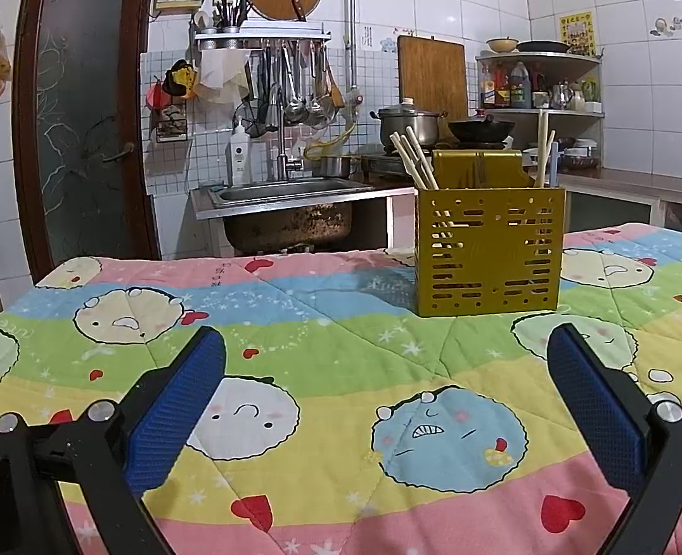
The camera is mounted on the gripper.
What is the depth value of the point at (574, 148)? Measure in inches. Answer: Its depth is about 72.3 in.
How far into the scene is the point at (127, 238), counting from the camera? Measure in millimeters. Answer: Approximately 1503 mm.
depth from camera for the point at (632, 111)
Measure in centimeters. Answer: Estimated at 152.9 cm.
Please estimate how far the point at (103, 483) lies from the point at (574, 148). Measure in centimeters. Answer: Approximately 235.7 cm.
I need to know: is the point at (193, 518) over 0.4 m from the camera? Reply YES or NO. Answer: NO.
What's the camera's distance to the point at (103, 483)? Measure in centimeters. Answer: I'd say 4.9 cm.
